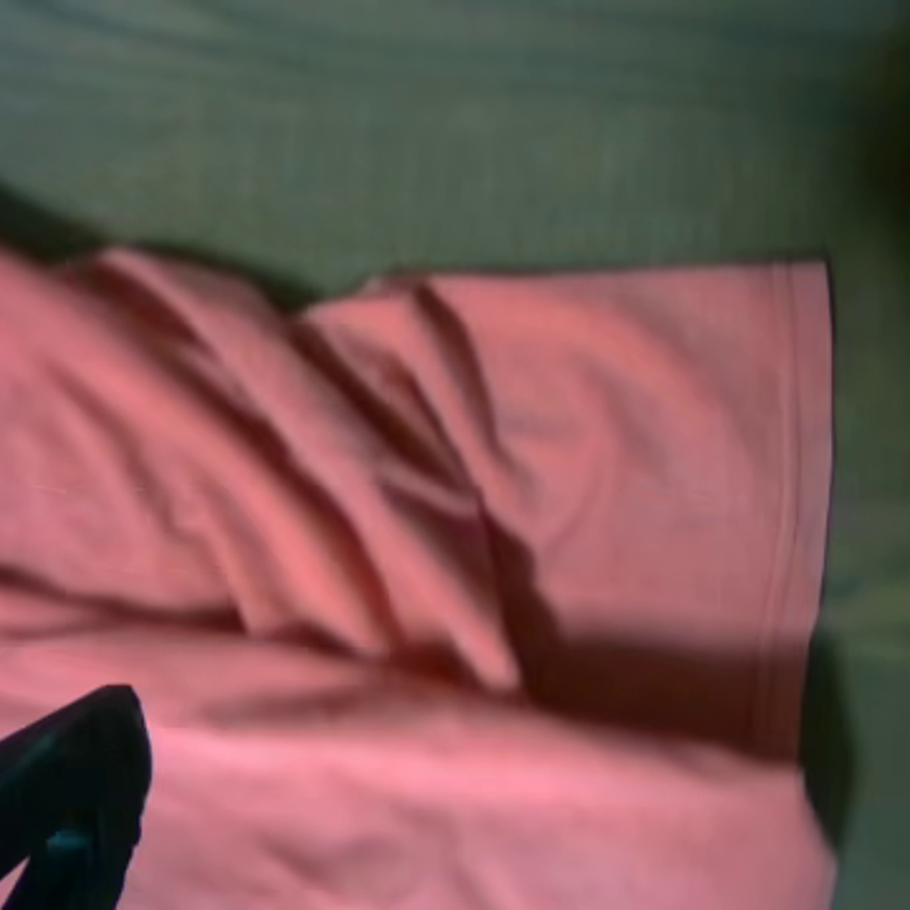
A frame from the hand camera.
finger-to-red cloth at 413,521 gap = 190 millimeters
